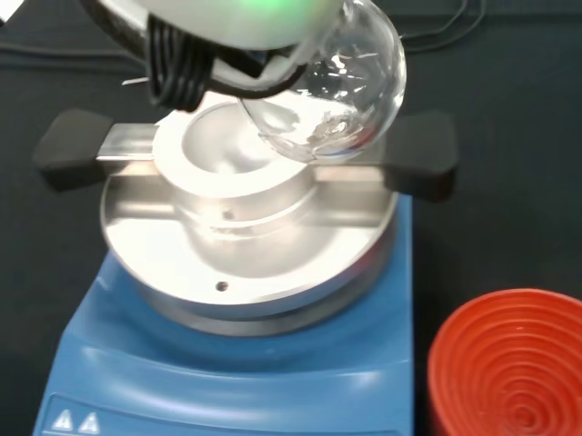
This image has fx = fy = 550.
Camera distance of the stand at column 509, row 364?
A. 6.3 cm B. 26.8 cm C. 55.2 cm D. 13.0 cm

B

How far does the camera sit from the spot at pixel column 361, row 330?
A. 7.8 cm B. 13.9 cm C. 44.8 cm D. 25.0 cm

D

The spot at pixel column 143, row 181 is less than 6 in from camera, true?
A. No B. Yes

A

